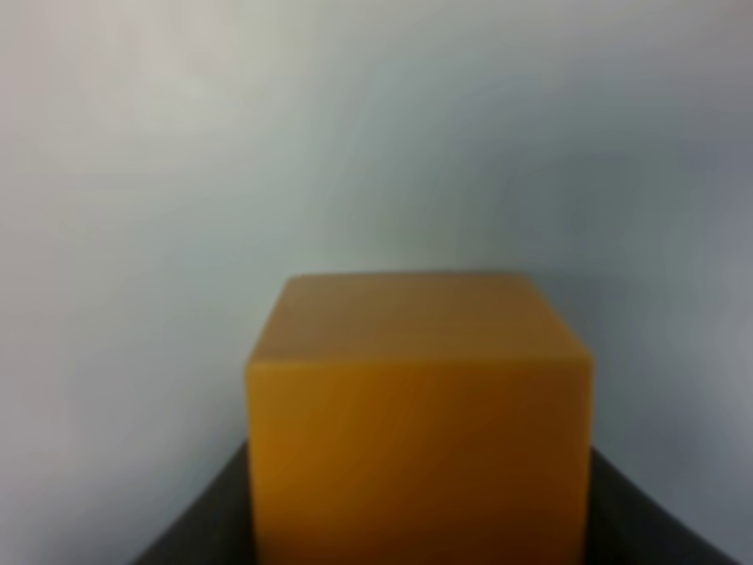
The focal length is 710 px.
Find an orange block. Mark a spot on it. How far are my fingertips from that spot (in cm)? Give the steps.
Where the fingertips would meet: pixel (393, 462), depth ≈ 12.0 cm
Orange block: pixel (419, 403), depth ≈ 9.3 cm
Forward = object depth - fingertip depth = 9.3 - 12.0 = -2.7 cm
Right of the fingertips ≈ 0.3 cm
Down from the fingertips ≈ -1.4 cm
Straight-line distance = √(forward² + right² + down²) = √((-2.7)² + 0.3² + (-1.4)²) = 3.1 cm
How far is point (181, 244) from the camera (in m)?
0.13
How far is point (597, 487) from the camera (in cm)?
10.6
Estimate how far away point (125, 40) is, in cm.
12.2
